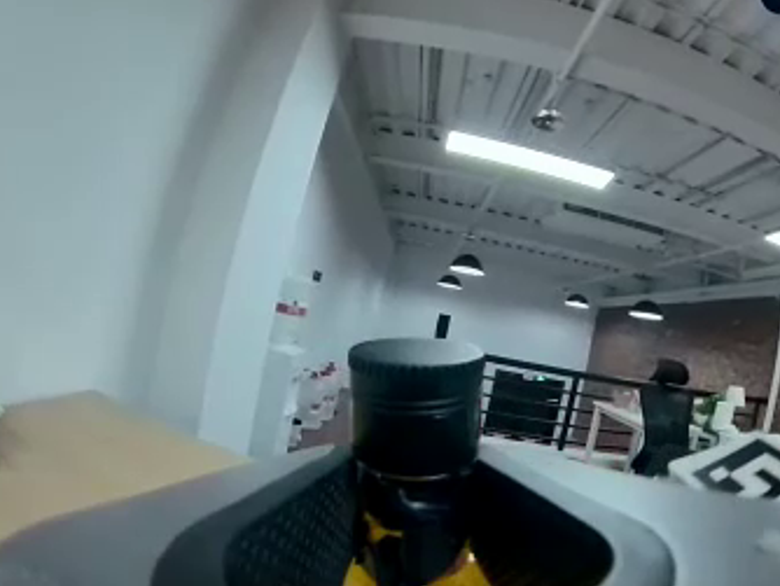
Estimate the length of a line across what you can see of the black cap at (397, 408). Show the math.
Real size ≈ 3.1 cm
Edge pixels: (353, 408), (477, 408)
Apparent size = 477 − 353 = 124 px
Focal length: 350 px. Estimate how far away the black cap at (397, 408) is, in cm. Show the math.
Distance from the camera = focal length × real size / apparent size = 350 × 3.1 / 124 = 8.8 cm
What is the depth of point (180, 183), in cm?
116.3
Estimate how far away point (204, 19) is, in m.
1.015
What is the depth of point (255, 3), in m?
1.260
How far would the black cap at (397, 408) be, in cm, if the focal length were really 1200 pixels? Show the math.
Distance from the camera = focal length × real size / apparent size = 1200 × 3.1 / 124 = 30.0 cm
